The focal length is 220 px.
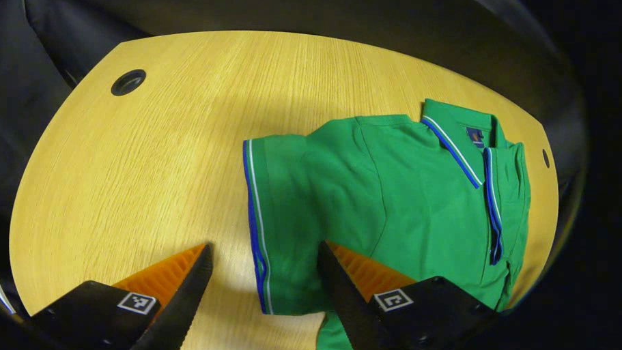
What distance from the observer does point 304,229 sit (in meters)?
0.155

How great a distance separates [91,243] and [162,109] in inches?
7.00

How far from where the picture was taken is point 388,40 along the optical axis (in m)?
0.249

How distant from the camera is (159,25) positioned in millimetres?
206

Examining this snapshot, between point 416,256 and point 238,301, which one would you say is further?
point 416,256

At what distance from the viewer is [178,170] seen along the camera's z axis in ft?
0.530

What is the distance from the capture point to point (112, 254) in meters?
0.119

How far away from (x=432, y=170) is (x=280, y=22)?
284 millimetres

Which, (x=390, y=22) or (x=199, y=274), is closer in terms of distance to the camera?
(x=199, y=274)

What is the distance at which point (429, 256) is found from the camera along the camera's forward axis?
0.518 feet

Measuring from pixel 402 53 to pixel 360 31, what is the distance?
8.2 cm

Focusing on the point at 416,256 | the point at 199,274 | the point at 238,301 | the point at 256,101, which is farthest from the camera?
the point at 256,101

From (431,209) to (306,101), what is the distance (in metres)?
0.167

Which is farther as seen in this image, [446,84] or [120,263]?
[446,84]

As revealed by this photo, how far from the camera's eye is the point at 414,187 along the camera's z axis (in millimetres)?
180

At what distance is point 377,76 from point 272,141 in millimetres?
173

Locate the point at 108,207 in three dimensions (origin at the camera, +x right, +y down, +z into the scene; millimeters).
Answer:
(-181, 39, 134)

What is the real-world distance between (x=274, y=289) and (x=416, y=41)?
0.374 meters

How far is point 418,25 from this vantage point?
20.5 cm

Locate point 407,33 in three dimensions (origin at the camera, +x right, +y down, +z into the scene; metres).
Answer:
(0.152, -0.218, 0.227)

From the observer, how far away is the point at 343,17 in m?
0.217

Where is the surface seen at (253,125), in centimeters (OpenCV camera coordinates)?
(-5.2, -5.2, 18.9)

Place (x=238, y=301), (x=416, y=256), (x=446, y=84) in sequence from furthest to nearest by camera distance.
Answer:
(x=446, y=84)
(x=416, y=256)
(x=238, y=301)
